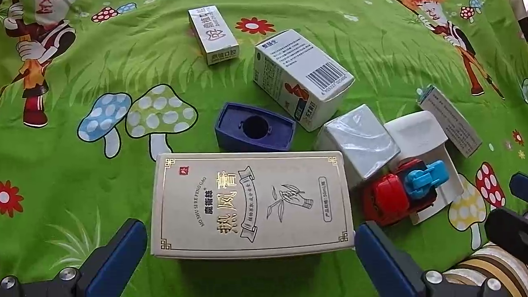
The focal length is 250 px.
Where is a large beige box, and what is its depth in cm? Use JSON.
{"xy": [218, 205], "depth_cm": 11.1}
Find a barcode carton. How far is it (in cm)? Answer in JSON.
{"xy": [294, 70], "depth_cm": 16.5}
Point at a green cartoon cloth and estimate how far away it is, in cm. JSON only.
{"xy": [89, 30], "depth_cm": 23.5}
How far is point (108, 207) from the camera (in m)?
0.153
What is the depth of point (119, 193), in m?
0.159
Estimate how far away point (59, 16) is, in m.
0.218
